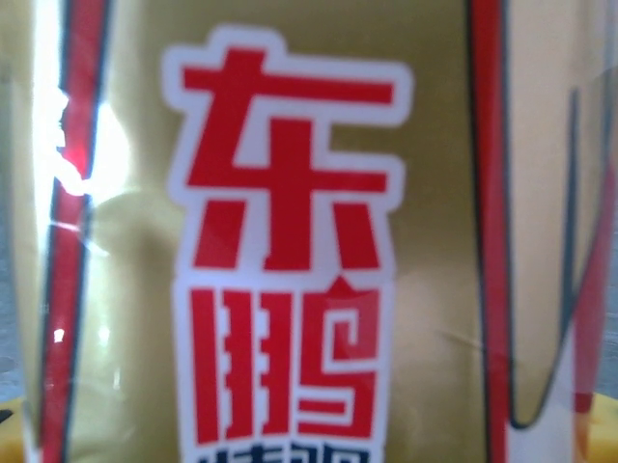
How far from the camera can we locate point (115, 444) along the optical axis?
60 millimetres
